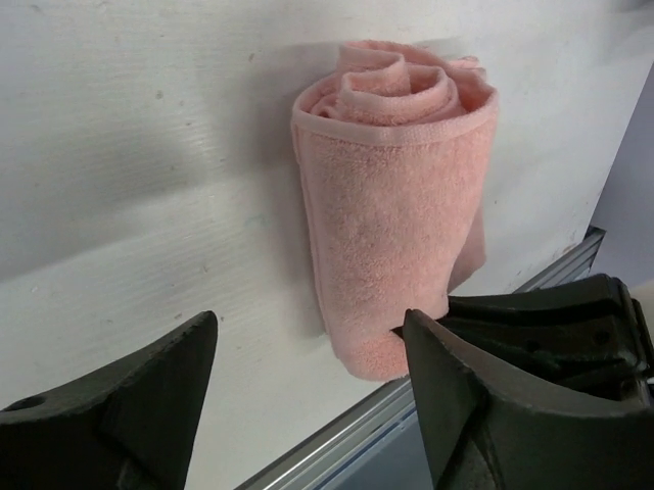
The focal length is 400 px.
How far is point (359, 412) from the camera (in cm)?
39.0
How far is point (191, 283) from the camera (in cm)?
20.7
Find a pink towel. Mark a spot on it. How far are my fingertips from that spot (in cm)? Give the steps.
Where the fingertips would meet: at (311, 314), depth ≈ 14.8 cm
Pink towel: at (393, 132), depth ≈ 15.3 cm
Forward = object depth − fingertip depth = 15.3 − 14.8 = 0.5 cm
Right of the fingertips ≈ 3.1 cm
Down from the fingertips ≈ -6.9 cm
Total distance = √(forward² + right² + down²) = √(0.5² + 3.1² + (-6.9)²) = 7.6 cm
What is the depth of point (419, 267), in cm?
19.9
